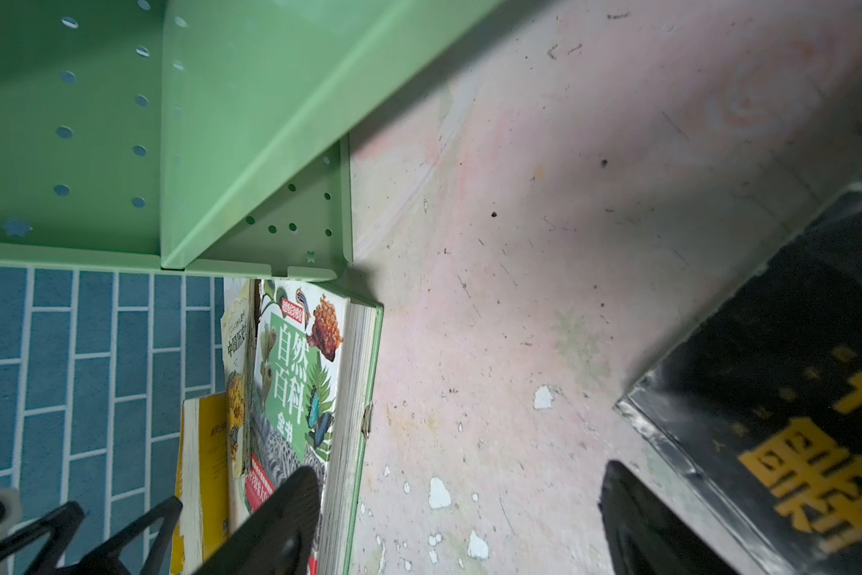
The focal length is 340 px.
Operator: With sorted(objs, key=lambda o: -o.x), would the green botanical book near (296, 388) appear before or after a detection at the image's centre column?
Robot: after
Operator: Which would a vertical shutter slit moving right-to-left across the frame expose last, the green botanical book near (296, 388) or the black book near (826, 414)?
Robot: the green botanical book
